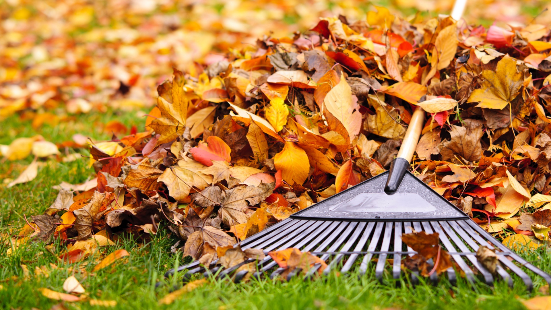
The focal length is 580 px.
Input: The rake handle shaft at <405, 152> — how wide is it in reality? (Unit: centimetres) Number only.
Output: 2.2
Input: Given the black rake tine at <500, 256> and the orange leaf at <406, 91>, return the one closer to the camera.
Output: black rake tine
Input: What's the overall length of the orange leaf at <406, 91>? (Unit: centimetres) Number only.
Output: 8.6
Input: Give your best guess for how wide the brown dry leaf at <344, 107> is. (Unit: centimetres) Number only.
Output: 5.1
